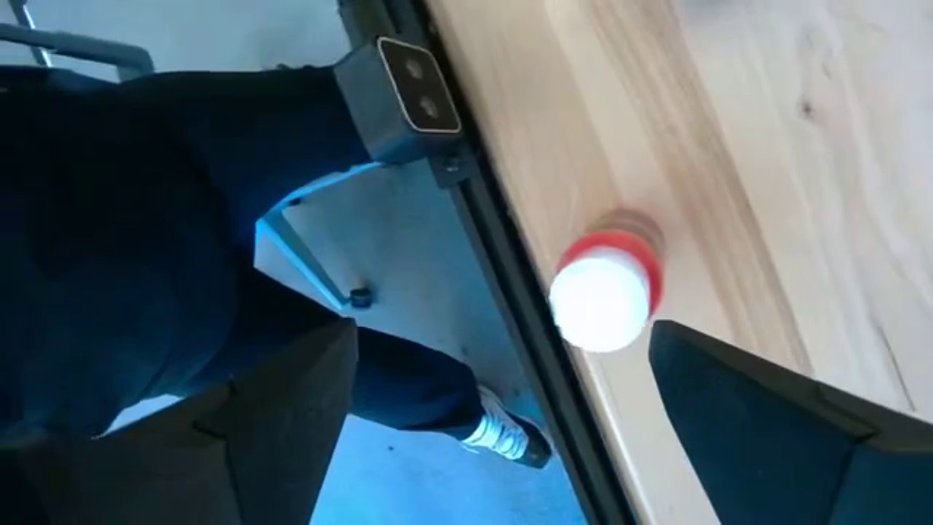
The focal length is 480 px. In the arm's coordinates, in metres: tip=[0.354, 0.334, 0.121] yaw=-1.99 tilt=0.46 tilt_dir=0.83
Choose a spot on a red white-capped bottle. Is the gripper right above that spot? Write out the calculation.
Red white-capped bottle: at (605, 296)
Going straight down, the gripper lands at: (546, 303)
Error right in the image: about 0.017 m
Error up in the image: about 0.004 m
Image right, in the arm's axes = (cos(yaw), sin(yaw)) = (cos(-1.99), sin(-1.99)) = (-0.407, -0.913)
Image up, in the arm's axes = (-sin(yaw), cos(yaw)) = (0.913, -0.407)
Move = error right * image right + error up * image up = 0.017 * (-0.407, -0.913) + 0.004 * (0.913, -0.407) = (-0.003, -0.017) m
Target = tip + move = (0.354, 0.334) + (-0.003, -0.017) = (0.351, 0.317) m
Distance to move = sqrt((-0.003)^2 + (-0.017)^2) = 0.017 m
Lined up (within 0.02 m)? 0.017 < 0.02, so yes
